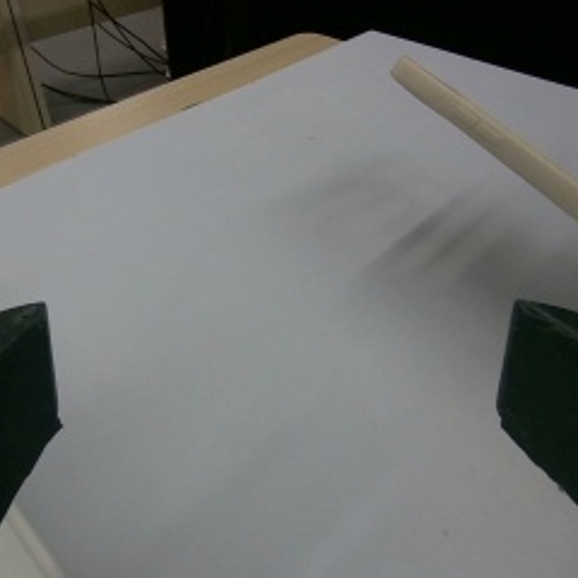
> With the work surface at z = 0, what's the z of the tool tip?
The drop is 129 mm.
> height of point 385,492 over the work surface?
It's 0 mm up.
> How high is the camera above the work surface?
The camera is at 214 mm.
